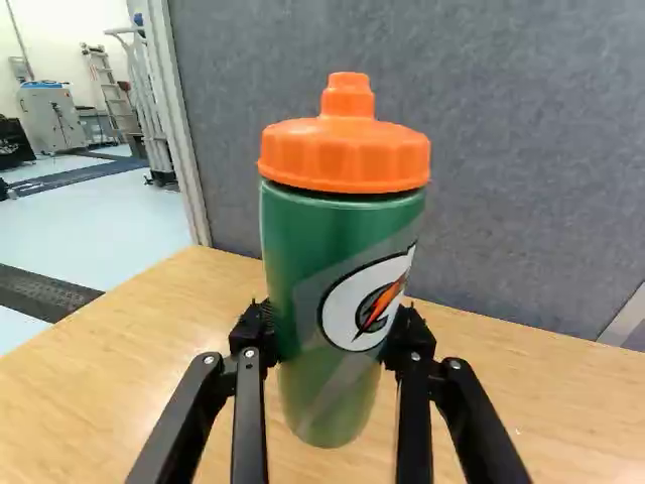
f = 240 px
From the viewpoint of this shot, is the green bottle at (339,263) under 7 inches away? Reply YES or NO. YES
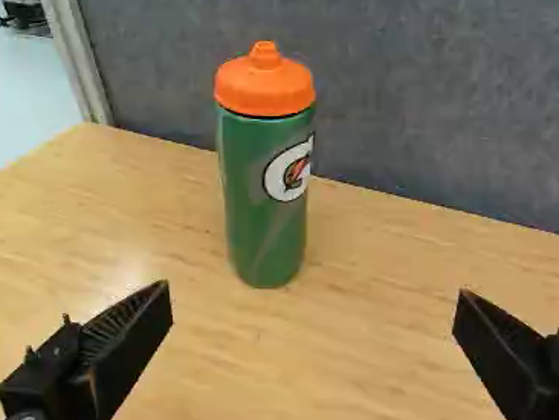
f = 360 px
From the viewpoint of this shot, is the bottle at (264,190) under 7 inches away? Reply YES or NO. NO
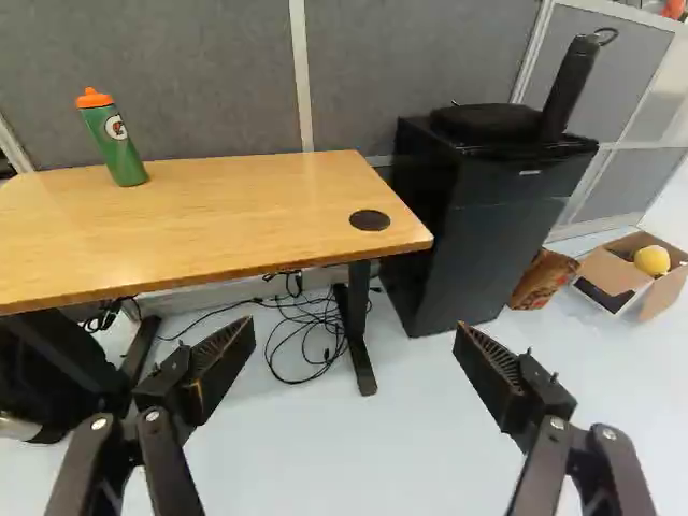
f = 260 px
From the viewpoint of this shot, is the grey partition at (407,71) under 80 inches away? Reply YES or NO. YES
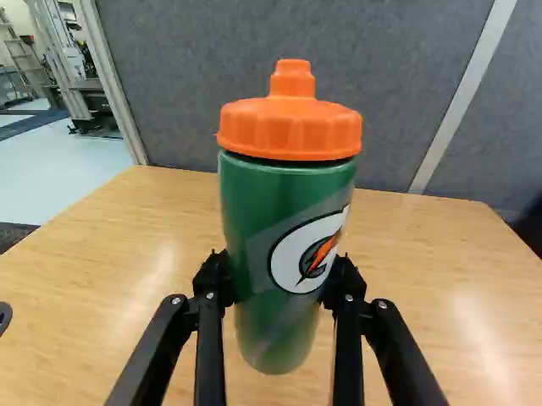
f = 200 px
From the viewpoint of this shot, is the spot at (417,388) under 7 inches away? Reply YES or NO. YES
